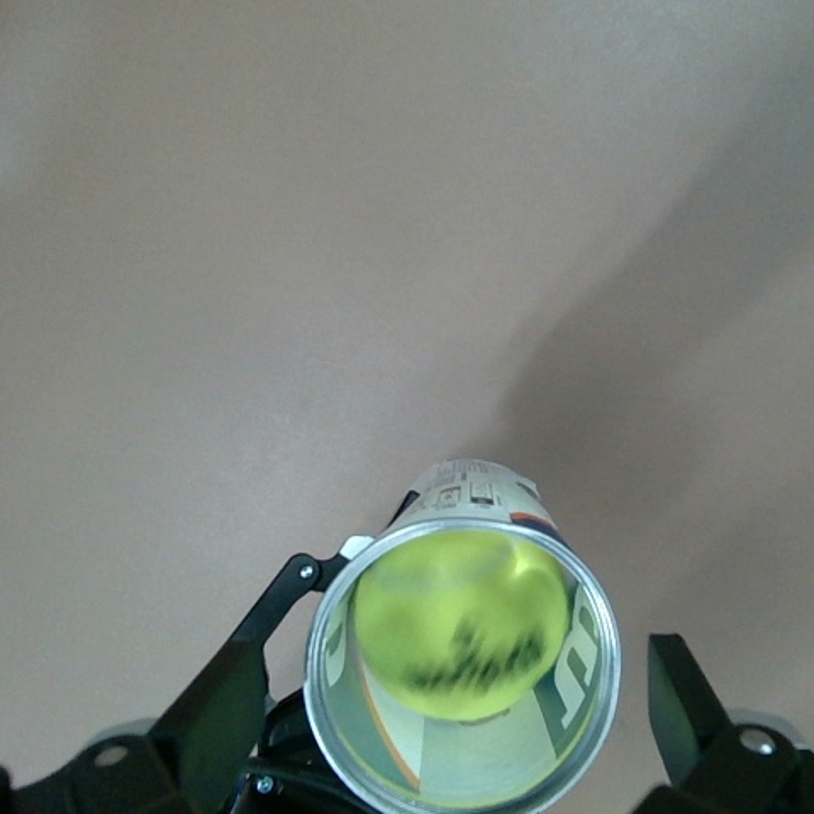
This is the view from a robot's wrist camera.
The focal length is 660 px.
If the end effector should aim straight at the can at (406, 758), what in-plane move is needed (millimetres)?

left: 17 millimetres, then down: 47 millimetres

What distance lies between the tennis ball at (458, 611) and the tips of the gripper (millimetres)?

44 millimetres

